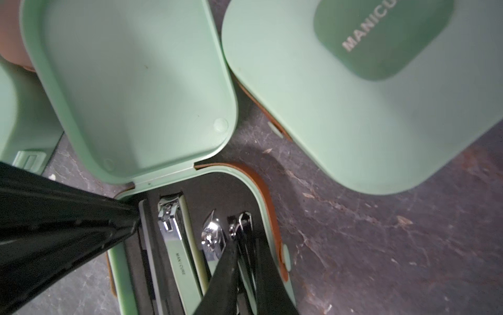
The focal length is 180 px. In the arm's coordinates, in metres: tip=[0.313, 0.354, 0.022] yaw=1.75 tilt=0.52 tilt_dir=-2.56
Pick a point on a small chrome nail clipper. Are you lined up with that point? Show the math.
Small chrome nail clipper: pixel (243, 224)
Where the gripper would land: (249, 251)
Gap right in the picture ≈ -0.004 m
Gap up in the picture ≈ 0.013 m
Picture right, in the arm's axes = (cos(yaw), sin(yaw)) = (cos(1.75), sin(1.75)) = (-0.178, 0.984)
Picture up, in the arm's axes = (-sin(yaw), cos(yaw)) = (-0.984, -0.178)
Move = gap right × picture right + gap up × picture up = -0.004 × (-0.178, 0.984) + 0.013 × (-0.984, -0.178) = (-0.012, -0.006) m
Goal = tip + move = (0.313, 0.354) + (-0.012, -0.006) = (0.301, 0.348) m
Length of the move = √((-0.012)² + (-0.006)²) = 0.013 m
Lined up (within 0.02 m)? 0.013 < 0.02, so yes
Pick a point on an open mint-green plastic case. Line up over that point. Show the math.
Open mint-green plastic case: pixel (130, 81)
Where the gripper would land: (249, 251)
Gap right in the picture ≈ -0.067 m
Gap up in the picture ≈ 0.087 m
Picture right, in the arm's axes = (cos(yaw), sin(yaw)) = (cos(1.75), sin(1.75)) = (-0.178, 0.984)
Picture up, in the arm's axes = (-sin(yaw), cos(yaw)) = (-0.984, -0.178)
Move = gap right × picture right + gap up × picture up = -0.067 × (-0.178, 0.984) + 0.087 × (-0.984, -0.178) = (-0.074, -0.081) m
Goal = tip + move = (0.313, 0.354) + (-0.074, -0.081) = (0.239, 0.273) m
Length of the move = √((-0.074)² + (-0.081)²) = 0.110 m
Lined up to begin with (within 0.02 m)? 0.110 ≥ 0.02, so no
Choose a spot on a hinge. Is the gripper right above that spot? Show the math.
Hinge: pixel (163, 176)
Where the gripper would land: (249, 251)
Gap right in the picture ≈ -0.052 m
Gap up in the picture ≈ 0.037 m
Picture right, in the arm's axes = (cos(yaw), sin(yaw)) = (cos(1.75), sin(1.75)) = (-0.178, 0.984)
Picture up, in the arm's axes = (-sin(yaw), cos(yaw)) = (-0.984, -0.178)
Move = gap right × picture right + gap up × picture up = -0.052 × (-0.178, 0.984) + 0.037 × (-0.984, -0.178) = (-0.027, -0.058) m
Goal = tip + move = (0.313, 0.354) + (-0.027, -0.058) = (0.286, 0.296) m
Length of the move = √((-0.027)² + (-0.058)²) = 0.064 m
Lined up (within 0.02 m)? 0.064 ≥ 0.02, so no
